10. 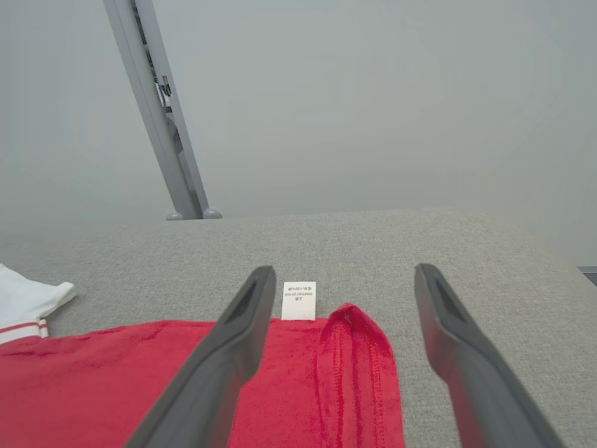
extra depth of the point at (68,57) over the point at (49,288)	0.320 meters.
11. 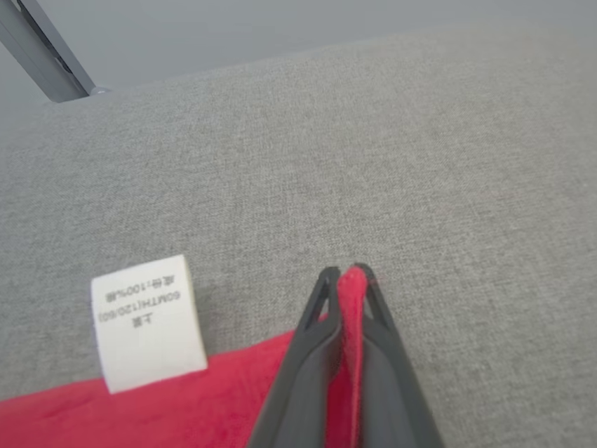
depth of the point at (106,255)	0.135 meters.
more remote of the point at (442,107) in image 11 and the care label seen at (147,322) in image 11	The point at (442,107) in image 11.
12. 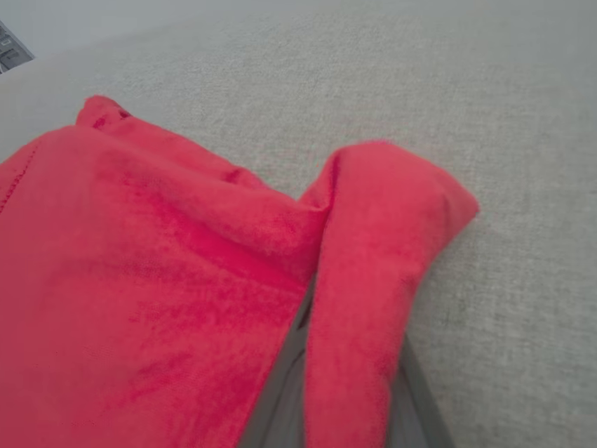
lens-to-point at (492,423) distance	0.068 meters.
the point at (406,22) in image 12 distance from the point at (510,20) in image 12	0.055 meters.
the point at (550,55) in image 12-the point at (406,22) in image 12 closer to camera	The point at (550,55) in image 12.
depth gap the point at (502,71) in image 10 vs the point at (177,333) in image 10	0.302 meters.
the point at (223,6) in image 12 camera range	0.663 meters.
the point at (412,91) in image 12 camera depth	0.148 meters.
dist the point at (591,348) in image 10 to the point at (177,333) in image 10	0.306 meters.
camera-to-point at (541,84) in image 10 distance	0.556 meters.
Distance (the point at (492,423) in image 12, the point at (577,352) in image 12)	0.025 meters.
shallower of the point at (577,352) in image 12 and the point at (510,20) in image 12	The point at (577,352) in image 12.
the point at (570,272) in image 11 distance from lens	0.100 meters.
